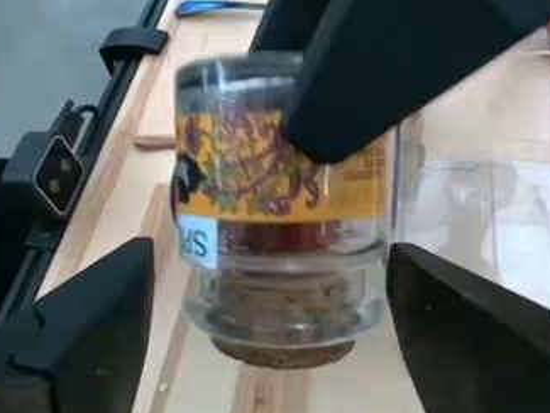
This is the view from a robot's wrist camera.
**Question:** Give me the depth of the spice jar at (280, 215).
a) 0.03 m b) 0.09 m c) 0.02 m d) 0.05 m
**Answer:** b

